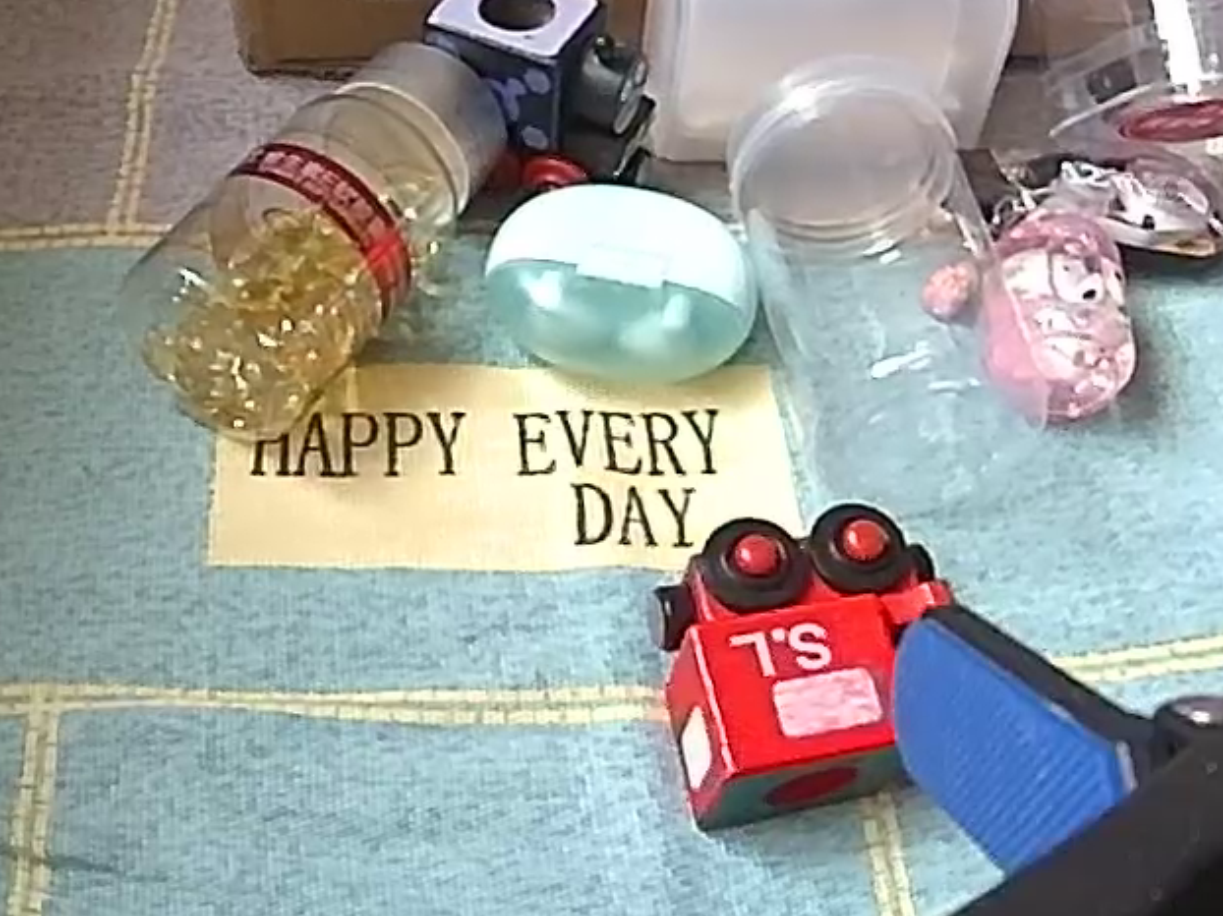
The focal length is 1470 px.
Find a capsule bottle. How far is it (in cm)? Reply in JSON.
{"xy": [290, 256], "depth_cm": 29.0}
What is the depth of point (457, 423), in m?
0.309
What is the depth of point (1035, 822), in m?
0.105
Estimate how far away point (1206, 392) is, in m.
0.311
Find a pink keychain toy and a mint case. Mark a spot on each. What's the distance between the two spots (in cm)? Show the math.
Pink keychain toy: at (1066, 315), depth ≈ 29.5 cm
Mint case: at (624, 289), depth ≈ 30.7 cm
Difference in the image plane ≈ 9.7 cm
Depth difference = 30.7 − 29.5 = 1.2 cm
Straight-line distance = √(difference in the image plane² + depth difference²) = √(9.7² + 1.2²) = 9.8 cm
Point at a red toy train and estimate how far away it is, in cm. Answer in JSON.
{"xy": [783, 673], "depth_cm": 23.4}
